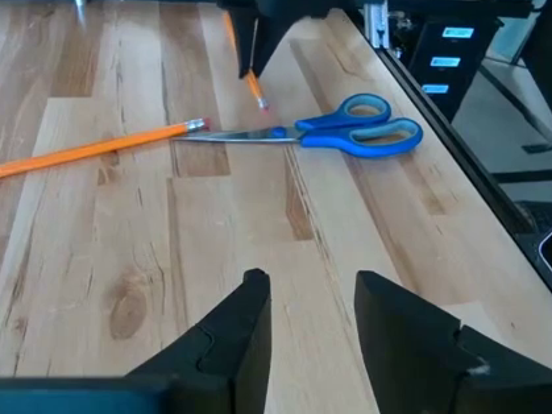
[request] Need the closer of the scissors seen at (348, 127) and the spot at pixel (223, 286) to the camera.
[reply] The spot at pixel (223, 286)
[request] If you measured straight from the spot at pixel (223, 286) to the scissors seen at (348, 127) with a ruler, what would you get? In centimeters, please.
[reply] ~17.7 centimeters
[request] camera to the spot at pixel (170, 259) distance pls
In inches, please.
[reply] ~9.7 inches
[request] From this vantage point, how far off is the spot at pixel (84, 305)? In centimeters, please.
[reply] ~22.0 centimeters
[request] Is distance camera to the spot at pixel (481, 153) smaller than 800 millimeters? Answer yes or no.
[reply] No
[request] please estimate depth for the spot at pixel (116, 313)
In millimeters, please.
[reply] ~219 millimeters
